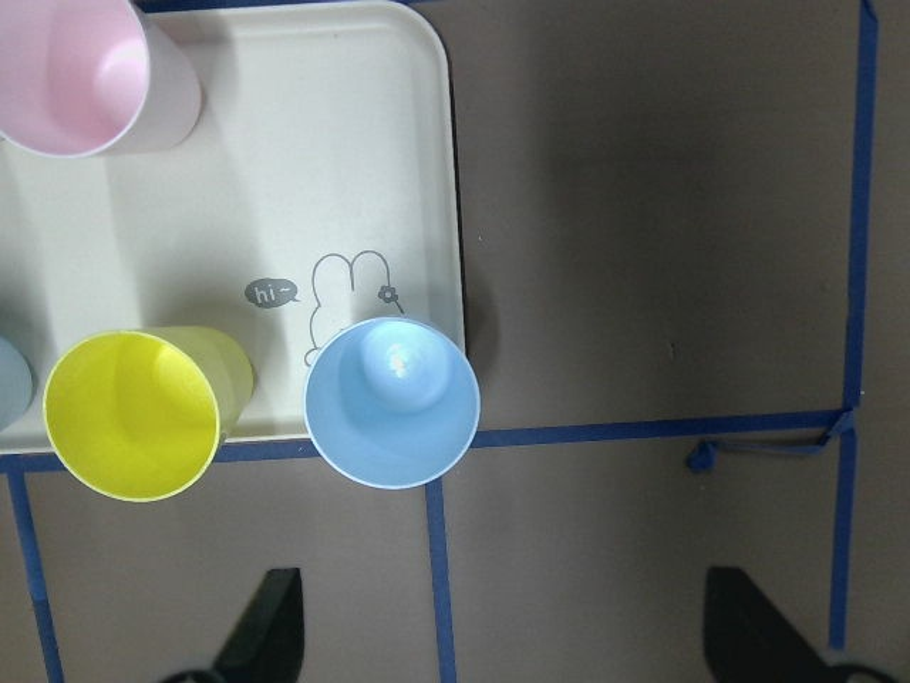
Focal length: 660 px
If you numbered the pale blue cup located at (390, 392) and the yellow cup located at (144, 404) from right to left, which would get number 1: the yellow cup located at (144, 404) or the pale blue cup located at (390, 392)? -> the pale blue cup
If this photo were rotated a quarter turn clockwise, would the pale blue cup located at (390, 392) end up above or below the yellow cup located at (144, 404)? -> below
To get the tray located at (299, 219) out of the picture by the shortest sideways route, do I slide it left or right? -> left
After a quarter turn to the left, which edge would the tray located at (299, 219) be closer to, the top or bottom? -> bottom
